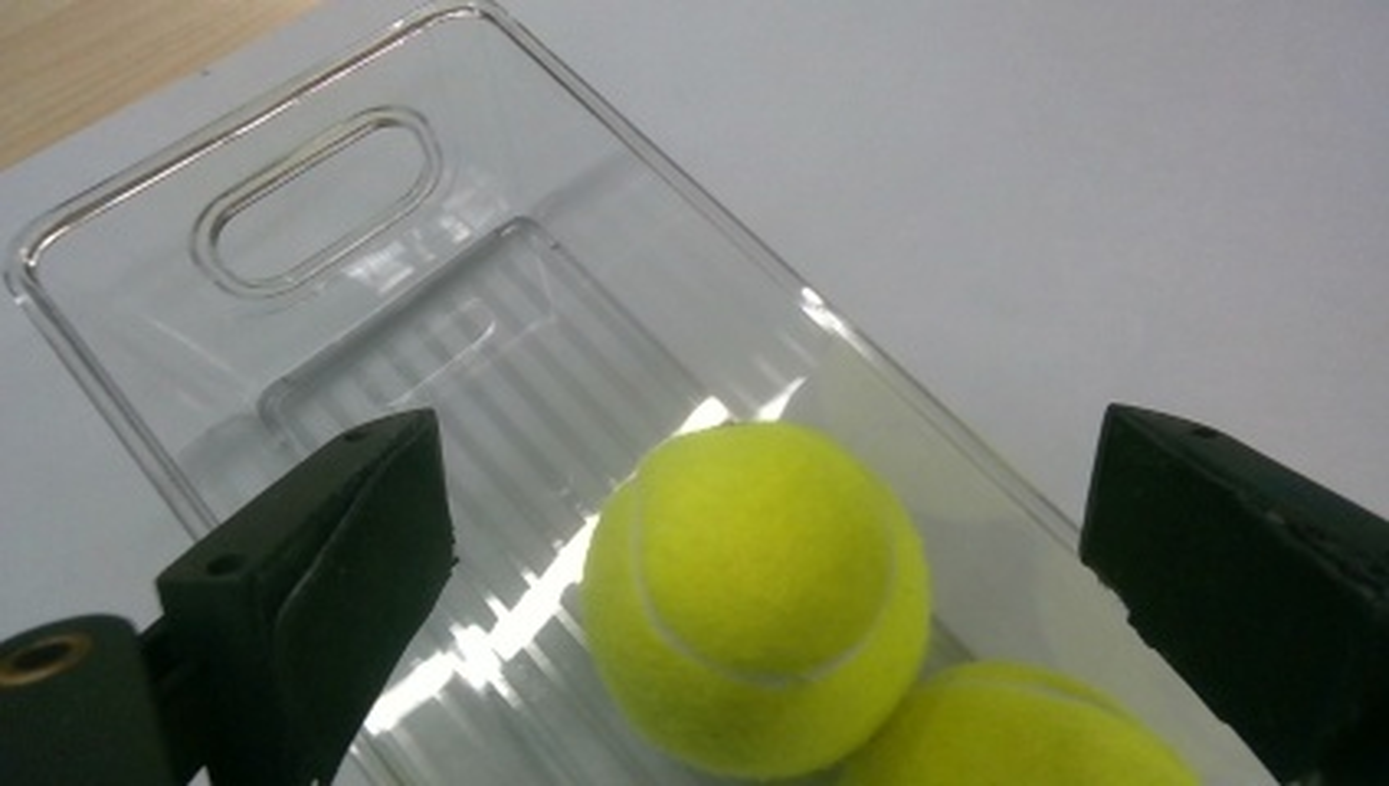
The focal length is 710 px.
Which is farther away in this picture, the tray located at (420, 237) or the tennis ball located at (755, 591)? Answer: The tray
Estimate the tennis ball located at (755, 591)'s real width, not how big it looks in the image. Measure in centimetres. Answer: 5.7 centimetres
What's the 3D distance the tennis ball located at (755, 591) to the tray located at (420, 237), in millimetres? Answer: 150 millimetres
